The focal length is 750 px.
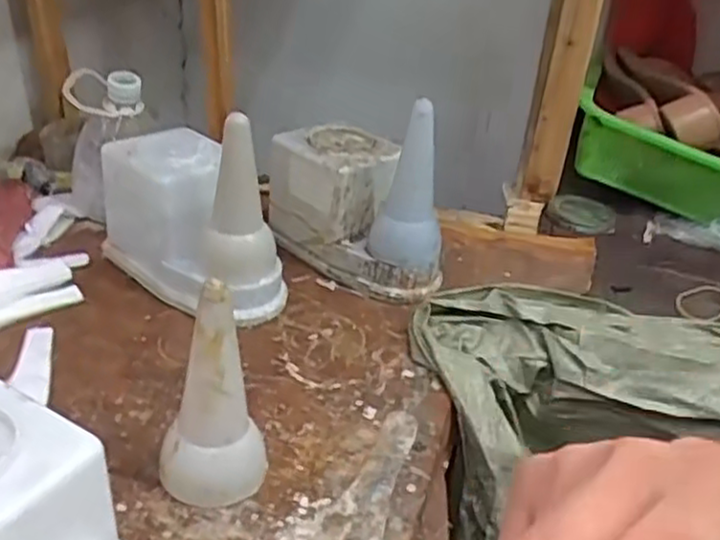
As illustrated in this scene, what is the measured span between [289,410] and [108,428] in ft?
0.436

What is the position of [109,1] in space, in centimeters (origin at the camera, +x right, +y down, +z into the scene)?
(-36.7, -39.4, 110.3)

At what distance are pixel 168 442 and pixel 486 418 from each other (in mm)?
244

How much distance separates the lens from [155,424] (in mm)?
553

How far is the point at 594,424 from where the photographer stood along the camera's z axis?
674mm

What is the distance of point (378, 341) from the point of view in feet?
2.188

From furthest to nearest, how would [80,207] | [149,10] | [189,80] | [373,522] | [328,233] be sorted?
[189,80] > [149,10] > [80,207] > [328,233] > [373,522]

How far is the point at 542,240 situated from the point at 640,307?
0.457 ft

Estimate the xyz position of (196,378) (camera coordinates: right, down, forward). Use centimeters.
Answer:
(-10.1, 6.7, 46.4)

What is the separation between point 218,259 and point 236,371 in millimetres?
201

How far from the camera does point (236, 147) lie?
0.634 m

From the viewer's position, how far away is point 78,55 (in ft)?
3.641

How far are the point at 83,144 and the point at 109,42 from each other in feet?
1.337

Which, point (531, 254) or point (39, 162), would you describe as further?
point (39, 162)

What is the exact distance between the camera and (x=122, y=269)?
2.422 ft

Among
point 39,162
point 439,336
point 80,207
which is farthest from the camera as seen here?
point 39,162

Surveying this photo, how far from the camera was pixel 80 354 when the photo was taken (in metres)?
0.620

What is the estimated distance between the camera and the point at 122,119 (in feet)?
2.558

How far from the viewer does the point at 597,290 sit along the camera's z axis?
757 millimetres

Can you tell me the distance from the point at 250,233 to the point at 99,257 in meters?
0.185

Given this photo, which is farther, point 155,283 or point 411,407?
point 155,283

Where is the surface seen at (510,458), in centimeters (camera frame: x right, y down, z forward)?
(11.8, 14.8, 59.0)

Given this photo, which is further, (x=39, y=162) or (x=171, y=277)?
(x=39, y=162)
